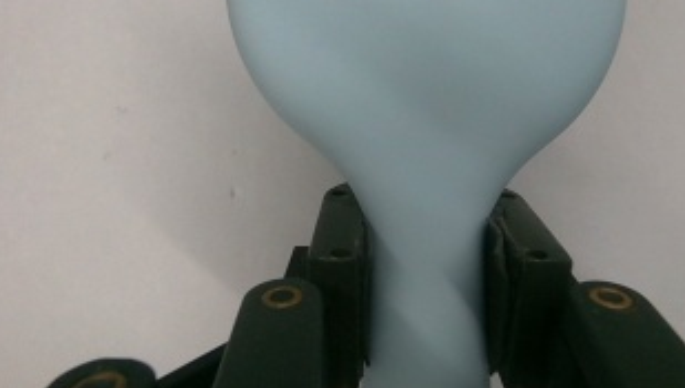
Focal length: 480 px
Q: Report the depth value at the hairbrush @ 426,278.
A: 81 mm
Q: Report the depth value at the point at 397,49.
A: 67 mm
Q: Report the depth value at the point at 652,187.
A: 144 mm
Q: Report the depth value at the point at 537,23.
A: 66 mm
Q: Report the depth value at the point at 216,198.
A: 154 mm
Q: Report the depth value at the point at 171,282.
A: 146 mm
